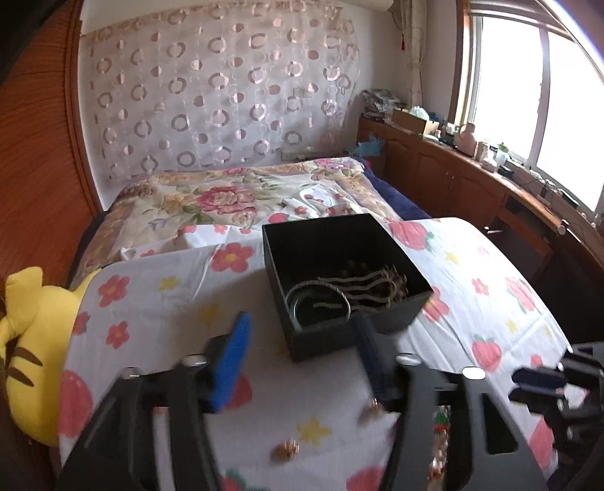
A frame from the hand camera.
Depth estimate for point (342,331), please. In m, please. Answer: 0.16m
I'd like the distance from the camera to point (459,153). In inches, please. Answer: 47in
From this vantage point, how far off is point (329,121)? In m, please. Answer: 1.80m
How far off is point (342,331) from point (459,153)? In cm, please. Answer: 166cm
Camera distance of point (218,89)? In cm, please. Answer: 136cm
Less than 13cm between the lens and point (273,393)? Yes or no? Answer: no
